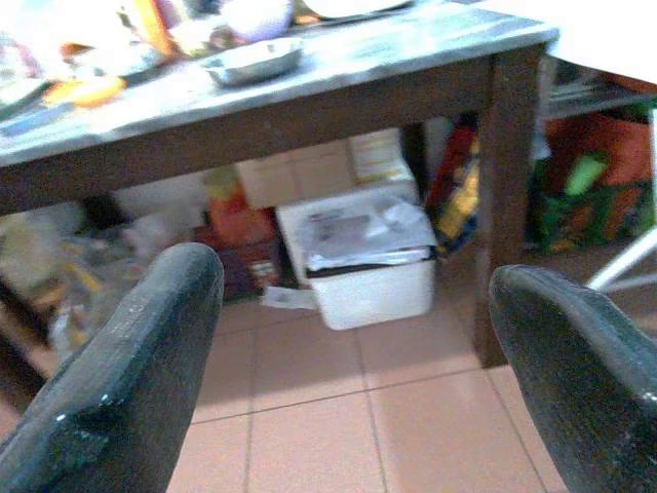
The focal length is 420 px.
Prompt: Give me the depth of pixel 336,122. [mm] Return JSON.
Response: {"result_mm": 574}

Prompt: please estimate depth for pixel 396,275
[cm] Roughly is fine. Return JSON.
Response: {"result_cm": 96}

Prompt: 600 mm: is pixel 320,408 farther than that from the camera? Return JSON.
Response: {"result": true}

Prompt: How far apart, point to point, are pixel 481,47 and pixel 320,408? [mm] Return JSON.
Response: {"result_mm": 765}

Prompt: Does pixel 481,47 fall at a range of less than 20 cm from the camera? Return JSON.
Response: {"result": false}

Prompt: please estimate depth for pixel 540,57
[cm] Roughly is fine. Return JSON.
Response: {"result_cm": 54}

